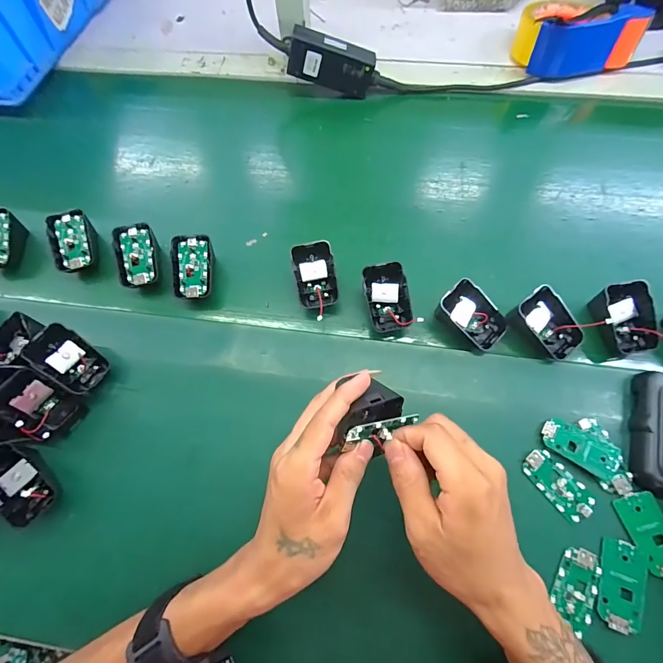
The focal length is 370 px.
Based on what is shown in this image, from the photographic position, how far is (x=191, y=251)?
40.3 cm

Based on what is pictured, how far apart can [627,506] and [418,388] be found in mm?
198

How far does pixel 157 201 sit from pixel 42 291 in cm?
17.5

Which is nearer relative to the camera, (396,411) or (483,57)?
(396,411)

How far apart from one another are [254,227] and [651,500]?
478 millimetres

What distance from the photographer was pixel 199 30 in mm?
623

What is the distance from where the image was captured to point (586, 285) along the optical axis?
0.403 metres

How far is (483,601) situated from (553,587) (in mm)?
125

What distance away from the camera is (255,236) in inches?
17.60

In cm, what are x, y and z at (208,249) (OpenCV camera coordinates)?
(-13.6, -9.1, 40.5)

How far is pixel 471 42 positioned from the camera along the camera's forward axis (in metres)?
0.573

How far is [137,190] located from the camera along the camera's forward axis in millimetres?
495

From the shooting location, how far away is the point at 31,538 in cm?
31.7

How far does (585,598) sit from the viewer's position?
0.970 ft

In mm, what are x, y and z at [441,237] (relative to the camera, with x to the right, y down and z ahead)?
(133, -112, 441)

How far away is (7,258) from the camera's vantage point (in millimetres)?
428

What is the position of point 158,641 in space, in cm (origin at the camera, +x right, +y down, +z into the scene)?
(-11.2, 20.2, 23.8)

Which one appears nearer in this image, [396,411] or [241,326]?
[396,411]

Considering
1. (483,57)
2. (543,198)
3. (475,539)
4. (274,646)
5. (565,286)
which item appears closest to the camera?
(475,539)

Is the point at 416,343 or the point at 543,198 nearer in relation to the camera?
the point at 416,343

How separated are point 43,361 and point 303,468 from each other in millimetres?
292

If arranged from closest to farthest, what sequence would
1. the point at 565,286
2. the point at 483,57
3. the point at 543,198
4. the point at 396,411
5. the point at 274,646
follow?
the point at 396,411, the point at 274,646, the point at 565,286, the point at 543,198, the point at 483,57

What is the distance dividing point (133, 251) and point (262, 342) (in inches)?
7.15
